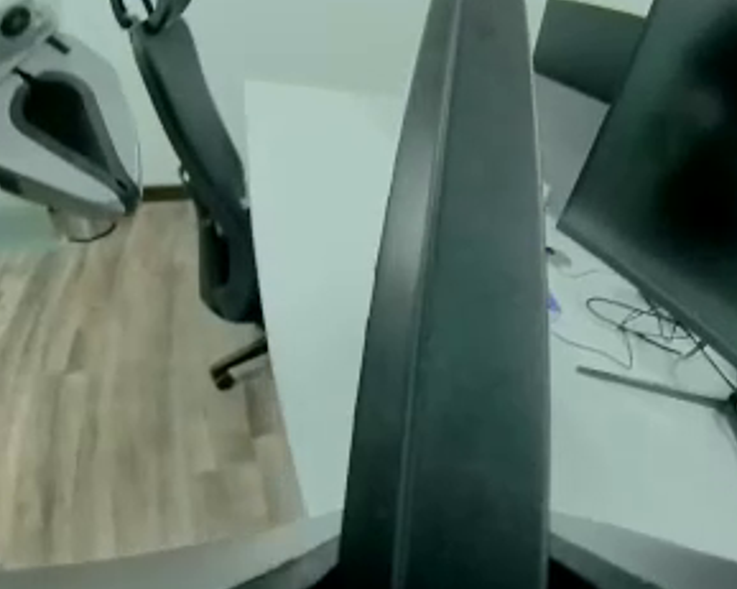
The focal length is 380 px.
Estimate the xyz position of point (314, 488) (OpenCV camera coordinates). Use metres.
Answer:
(-0.044, 0.142, 0.270)

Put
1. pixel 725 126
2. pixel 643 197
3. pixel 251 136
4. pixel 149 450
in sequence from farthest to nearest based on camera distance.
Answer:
pixel 149 450 > pixel 251 136 > pixel 643 197 > pixel 725 126

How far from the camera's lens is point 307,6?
5.334ft

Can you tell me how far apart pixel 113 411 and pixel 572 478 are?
123.1 cm

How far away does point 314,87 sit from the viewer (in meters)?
1.255

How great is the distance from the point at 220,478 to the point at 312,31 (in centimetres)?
189.1

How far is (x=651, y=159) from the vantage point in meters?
0.319

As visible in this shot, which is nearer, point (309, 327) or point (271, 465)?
point (309, 327)

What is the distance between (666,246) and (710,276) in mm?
56

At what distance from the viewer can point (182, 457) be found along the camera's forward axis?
3.265ft

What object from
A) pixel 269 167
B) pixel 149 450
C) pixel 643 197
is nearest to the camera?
pixel 643 197

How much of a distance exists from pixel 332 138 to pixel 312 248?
457 mm

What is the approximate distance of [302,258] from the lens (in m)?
0.489

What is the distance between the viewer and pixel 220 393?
116.4 centimetres

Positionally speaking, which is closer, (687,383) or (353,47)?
(687,383)

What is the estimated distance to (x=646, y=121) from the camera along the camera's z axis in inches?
12.31

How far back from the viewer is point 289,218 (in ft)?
1.840

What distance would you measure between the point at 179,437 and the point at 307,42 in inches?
69.50

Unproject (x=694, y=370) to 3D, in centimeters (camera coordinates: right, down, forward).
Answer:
(45.3, 10.7, 41.2)

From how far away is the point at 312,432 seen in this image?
30.8 cm

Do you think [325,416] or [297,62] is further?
[297,62]

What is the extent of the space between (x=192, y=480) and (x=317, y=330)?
829 millimetres

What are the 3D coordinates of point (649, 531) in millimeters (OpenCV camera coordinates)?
(236, 211, 244)
